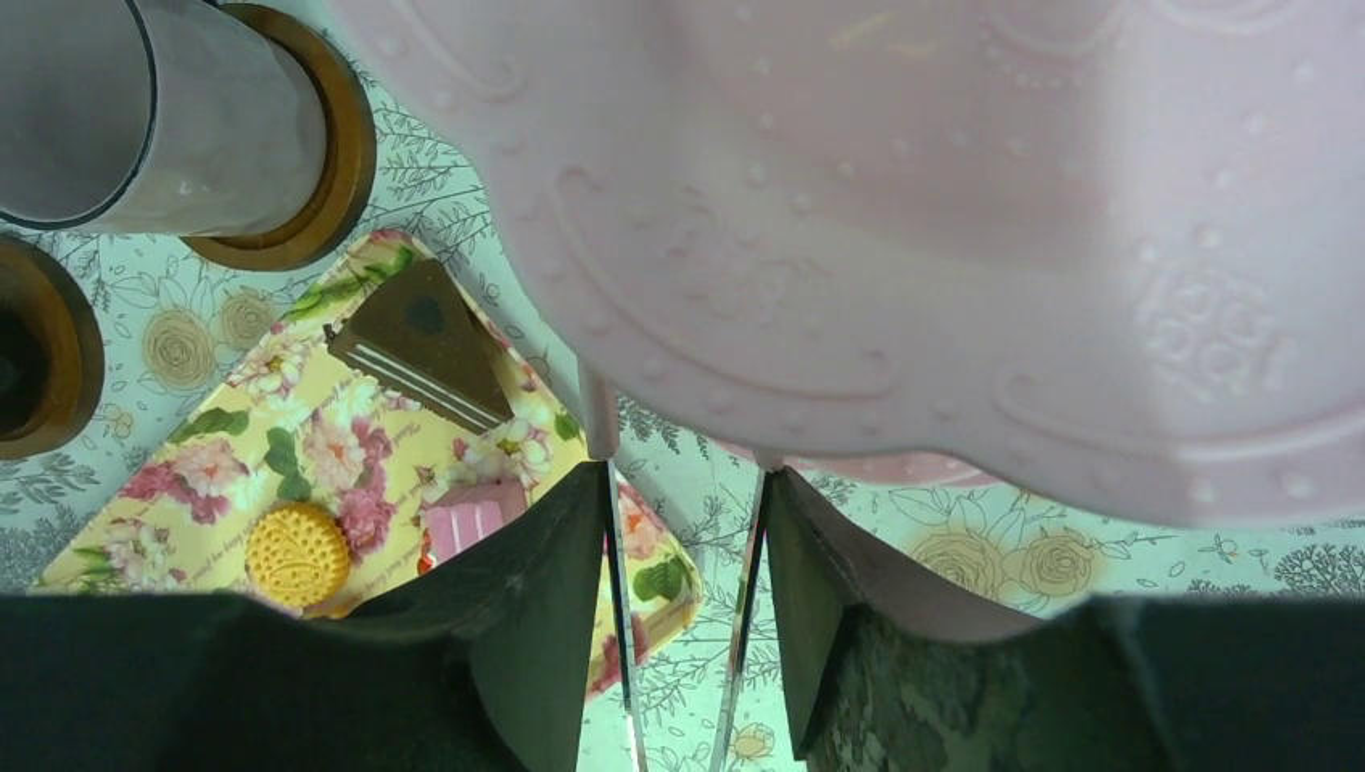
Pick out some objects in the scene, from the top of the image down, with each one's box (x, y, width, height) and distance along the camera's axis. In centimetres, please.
- clear glass cup: [0, 0, 327, 236]; 27.0 cm
- round wooden coaster: [182, 3, 195, 269]; 29.3 cm
- floral tray: [37, 232, 665, 463]; 31.9 cm
- round wooden coaster: [0, 236, 105, 224]; 32.2 cm
- toy chocolate cake slice: [328, 261, 185, 173]; 26.4 cm
- round yellow cookie: [246, 503, 103, 105]; 31.4 cm

